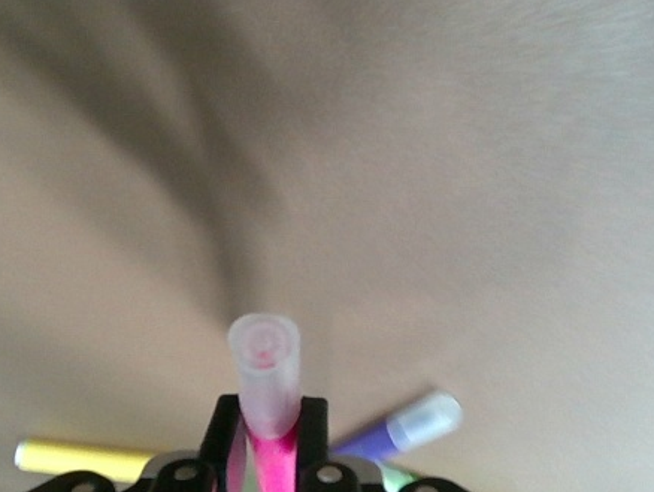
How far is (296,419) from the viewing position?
144 mm

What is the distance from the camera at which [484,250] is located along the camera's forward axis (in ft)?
0.609

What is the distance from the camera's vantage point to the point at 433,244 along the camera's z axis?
7.33 inches

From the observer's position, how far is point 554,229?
0.175 m

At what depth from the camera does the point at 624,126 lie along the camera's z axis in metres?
0.146

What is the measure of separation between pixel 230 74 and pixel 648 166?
11.2cm

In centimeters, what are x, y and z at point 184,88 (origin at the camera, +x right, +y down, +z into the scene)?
(-3.7, -4.1, 14.9)

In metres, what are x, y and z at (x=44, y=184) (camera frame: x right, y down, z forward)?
(-0.091, -0.020, 0.181)

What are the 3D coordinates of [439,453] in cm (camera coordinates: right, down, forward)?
(6.0, 11.0, 31.1)

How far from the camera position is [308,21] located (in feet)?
0.433

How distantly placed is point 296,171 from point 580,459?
0.758ft

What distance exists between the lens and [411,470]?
0.330m

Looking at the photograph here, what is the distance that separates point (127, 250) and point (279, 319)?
101mm

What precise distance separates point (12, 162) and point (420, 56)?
12.6 cm

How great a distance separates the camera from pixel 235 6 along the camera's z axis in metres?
0.131

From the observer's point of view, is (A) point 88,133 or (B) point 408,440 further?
(B) point 408,440

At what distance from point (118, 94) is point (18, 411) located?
251mm

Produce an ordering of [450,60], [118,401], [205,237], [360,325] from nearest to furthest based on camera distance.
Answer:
[450,60] < [205,237] < [360,325] < [118,401]

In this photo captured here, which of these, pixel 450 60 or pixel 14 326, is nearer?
pixel 450 60

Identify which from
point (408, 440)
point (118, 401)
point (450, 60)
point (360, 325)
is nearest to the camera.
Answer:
point (450, 60)

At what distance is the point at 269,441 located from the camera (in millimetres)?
144

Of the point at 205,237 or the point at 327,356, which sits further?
the point at 327,356

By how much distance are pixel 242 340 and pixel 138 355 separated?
0.519 ft
